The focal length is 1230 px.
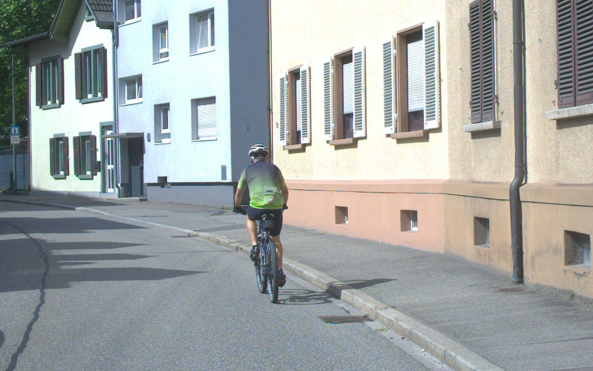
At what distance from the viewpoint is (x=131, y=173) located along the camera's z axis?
151 feet

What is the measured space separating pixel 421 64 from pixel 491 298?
7.16m

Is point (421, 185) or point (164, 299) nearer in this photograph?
point (164, 299)

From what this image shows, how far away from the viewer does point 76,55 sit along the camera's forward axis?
5070 centimetres

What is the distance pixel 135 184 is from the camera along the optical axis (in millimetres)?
45953

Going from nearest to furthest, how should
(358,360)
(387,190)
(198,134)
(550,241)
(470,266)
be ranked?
(358,360) → (550,241) → (470,266) → (387,190) → (198,134)

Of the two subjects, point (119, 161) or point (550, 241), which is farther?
point (119, 161)

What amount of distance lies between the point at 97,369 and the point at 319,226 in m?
15.0

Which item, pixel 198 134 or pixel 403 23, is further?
pixel 198 134

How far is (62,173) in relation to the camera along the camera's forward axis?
52384 millimetres

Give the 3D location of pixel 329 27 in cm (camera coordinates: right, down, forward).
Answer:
(62, -301, 2345)

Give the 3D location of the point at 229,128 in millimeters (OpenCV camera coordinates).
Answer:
(-2111, -1785, 38963)

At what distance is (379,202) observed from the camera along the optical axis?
20.4m

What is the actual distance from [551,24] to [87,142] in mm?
38573

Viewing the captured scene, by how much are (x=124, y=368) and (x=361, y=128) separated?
13.6m

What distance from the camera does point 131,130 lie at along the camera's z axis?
45.9m

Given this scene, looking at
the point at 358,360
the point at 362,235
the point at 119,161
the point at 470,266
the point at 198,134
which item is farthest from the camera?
the point at 119,161

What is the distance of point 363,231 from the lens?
21273 millimetres

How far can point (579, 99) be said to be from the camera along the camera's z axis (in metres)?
11.7

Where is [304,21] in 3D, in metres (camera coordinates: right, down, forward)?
(0.16, -3.37, 25.40)

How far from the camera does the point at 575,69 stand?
1189cm

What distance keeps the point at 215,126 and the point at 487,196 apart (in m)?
25.9

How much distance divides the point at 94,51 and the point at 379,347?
40.1 meters
